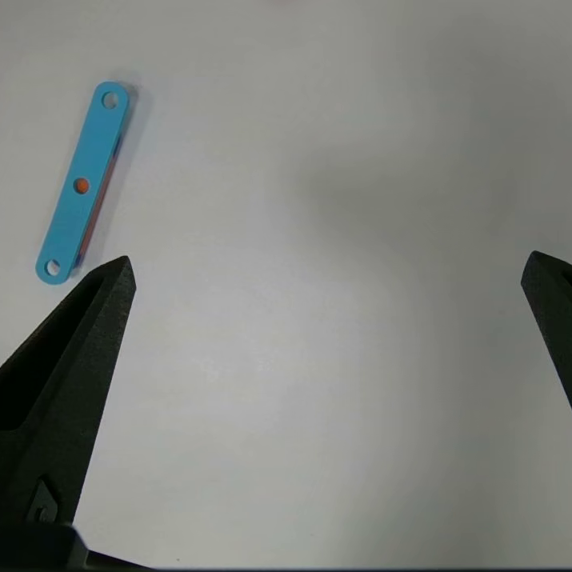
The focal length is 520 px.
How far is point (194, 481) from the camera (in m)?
0.320
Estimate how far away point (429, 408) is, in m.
0.303
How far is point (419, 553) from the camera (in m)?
0.313
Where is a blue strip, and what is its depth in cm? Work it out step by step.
Position in the image: (105, 118)
Edges: (50, 283), (117, 83)
Size in the image = √((117 - 50)² + (283 - 83)²) = 211 px
True size ≈ 11.9 cm
Distance from the camera = focal length × true size / size in the image = 520 × 11.9 / 211 = 29.3 cm
